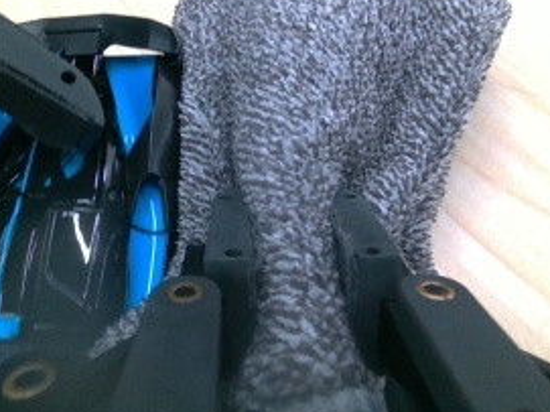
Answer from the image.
Input: The spot at pixel (352, 143) or the spot at pixel (149, 7), which one's closer?
Output: The spot at pixel (352, 143).
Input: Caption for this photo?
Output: Gripper closing on speckled grey cloth
Input: Report the depth value at the spot at pixel (400, 27).
Output: 9.5 cm.
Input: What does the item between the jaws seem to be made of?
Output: It seems to be made of a soft, textured fabric.
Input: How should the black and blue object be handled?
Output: Grip it gently by its solid outer edge so its glossy surface isn't scratched.
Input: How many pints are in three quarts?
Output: Six pints
Input: Depth check: which is nearer the camera, the spot at pixel (228, 134) or the spot at pixel (453, 289)?
Output: The spot at pixel (453, 289).
